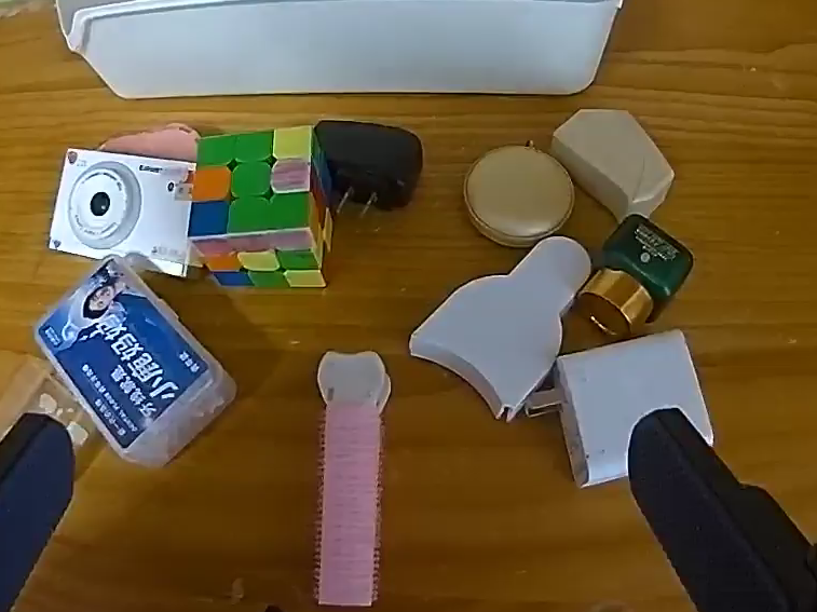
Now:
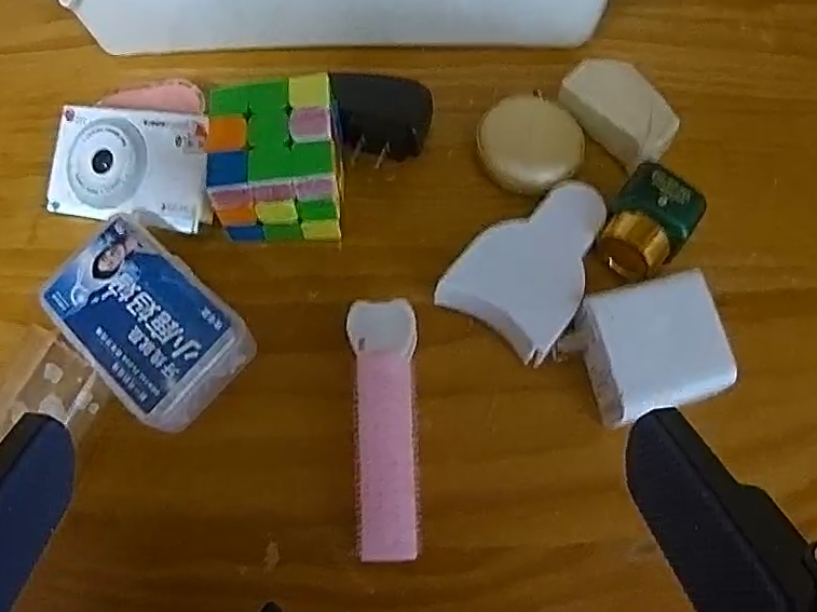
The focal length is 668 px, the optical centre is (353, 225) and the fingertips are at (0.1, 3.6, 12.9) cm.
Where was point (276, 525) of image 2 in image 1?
[243, 563]
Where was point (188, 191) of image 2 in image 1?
[178, 236]
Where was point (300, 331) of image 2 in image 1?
[280, 377]
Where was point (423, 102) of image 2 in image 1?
[412, 151]
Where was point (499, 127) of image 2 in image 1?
[486, 179]
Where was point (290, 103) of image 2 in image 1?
[274, 154]
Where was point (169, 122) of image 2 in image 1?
[163, 168]
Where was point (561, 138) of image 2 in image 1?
[550, 190]
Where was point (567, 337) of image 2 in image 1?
[539, 394]
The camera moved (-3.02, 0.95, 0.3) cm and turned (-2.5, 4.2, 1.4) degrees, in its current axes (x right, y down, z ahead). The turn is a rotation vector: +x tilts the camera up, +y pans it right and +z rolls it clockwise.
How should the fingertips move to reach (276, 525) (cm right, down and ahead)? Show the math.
Match in image 1: (243, 563)
Lens distortion: too large to triangulate
Depth ≈ 25.2 cm
Right of the camera ≈ -3.1 cm
Down from the camera ≈ 12.2 cm
Offset = (right, down, depth) - fingertips = (-3.1, 12.2, 25.2) - (0.1, 3.6, 12.9) = (-3.2, 8.6, 12.3) cm
Would closing now pinch that exact spot? no
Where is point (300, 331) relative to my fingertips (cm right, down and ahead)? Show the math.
Match in image 1: (280, 377)
Lens distortion: small
Without the rotation = (280, 377) rotated by (2.5, -4.2, -1.4) degrees = (234, 350)
Parallax in x = 234 - 300 = -66 px
Pixels from centre = 234 - 353 = -119 px
Depth = (focal length · move right - pixels from centre · move ahead) / parallax = (668 · (-3.02) - (-119) · 0.3) / (-66) = (-2017.36 - (-35.7)) / (-66) = -1981.66 / (-66) = 30.0 cm
Right of the camera = (x - centre x) · depth / focal length = (300 - 353) · 30.0 / 668 = -2.4 cm
Down from the camera = (y - centre y) · depth / focal length = (331 - 225) · 30.0 / 668 = 4.8 cm
Offset = (right, down, depth) - fingertips = (-2.4, 4.8, 30.0) - (0.1, 3.6, 12.9) = (-2.5, 1.2, 17.1) cm
Would closing now pinch that exact spot? no
